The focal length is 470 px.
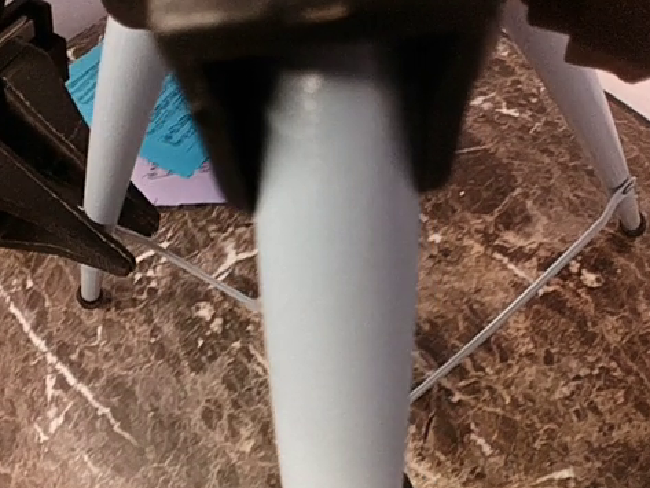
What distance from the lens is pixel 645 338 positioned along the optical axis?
0.248 m

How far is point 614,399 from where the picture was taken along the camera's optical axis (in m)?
0.233

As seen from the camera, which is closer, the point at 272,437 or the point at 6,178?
the point at 6,178

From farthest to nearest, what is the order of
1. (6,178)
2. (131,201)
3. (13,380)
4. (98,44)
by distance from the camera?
(98,44), (13,380), (131,201), (6,178)

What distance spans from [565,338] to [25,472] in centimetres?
37.0

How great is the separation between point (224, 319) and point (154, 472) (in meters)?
0.108

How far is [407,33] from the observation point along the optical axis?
3.1cm

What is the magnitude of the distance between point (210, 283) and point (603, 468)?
272 mm

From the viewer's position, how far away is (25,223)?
15.8 cm

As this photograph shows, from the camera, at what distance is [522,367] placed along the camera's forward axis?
25.4 centimetres

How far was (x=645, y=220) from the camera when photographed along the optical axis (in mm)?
290

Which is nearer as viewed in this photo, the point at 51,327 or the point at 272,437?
the point at 272,437

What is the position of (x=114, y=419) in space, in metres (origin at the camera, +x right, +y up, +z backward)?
(-0.137, -0.113, -0.270)

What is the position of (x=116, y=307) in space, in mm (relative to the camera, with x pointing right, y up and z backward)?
(-150, -45, -314)

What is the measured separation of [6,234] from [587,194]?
1.165ft

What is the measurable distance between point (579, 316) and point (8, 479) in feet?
1.321

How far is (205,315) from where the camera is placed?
302 millimetres

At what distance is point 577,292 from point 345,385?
28.4cm

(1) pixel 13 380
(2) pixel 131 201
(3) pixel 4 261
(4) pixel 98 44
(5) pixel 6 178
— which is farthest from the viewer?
(4) pixel 98 44

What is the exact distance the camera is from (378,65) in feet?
0.105

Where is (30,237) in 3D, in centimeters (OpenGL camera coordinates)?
(-11.4, 0.3, -15.9)

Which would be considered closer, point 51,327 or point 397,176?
point 397,176

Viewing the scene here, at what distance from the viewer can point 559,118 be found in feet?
1.149
